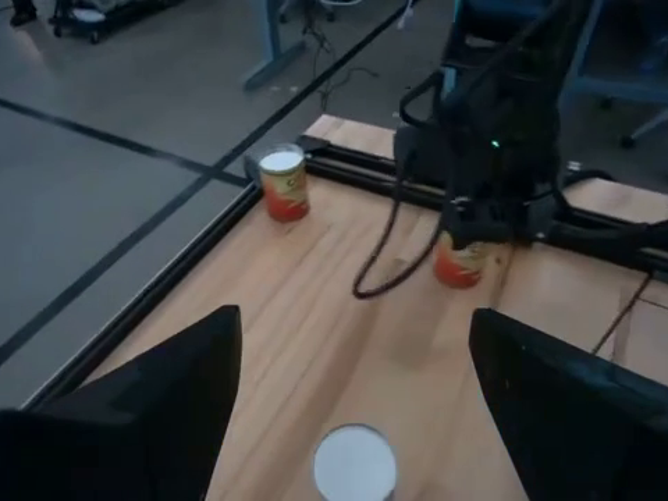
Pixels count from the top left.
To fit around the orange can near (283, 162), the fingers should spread 2.5 inches.
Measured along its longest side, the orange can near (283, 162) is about 4.4 inches.
